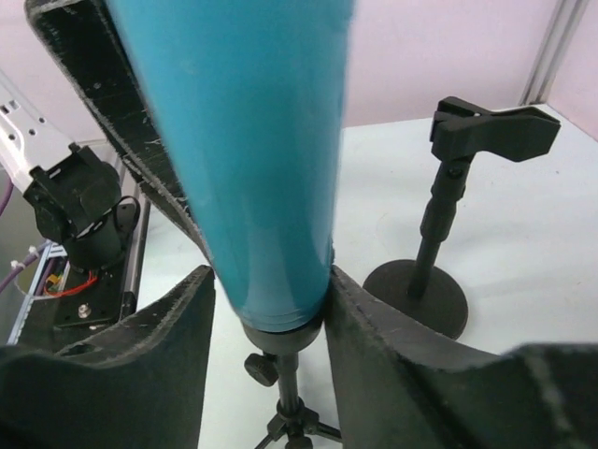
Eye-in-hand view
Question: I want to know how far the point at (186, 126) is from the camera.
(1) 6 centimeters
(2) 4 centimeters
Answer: 1

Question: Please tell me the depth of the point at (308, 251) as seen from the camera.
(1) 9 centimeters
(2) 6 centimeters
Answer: 1

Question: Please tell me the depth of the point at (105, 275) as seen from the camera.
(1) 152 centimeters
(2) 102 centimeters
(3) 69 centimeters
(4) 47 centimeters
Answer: 4

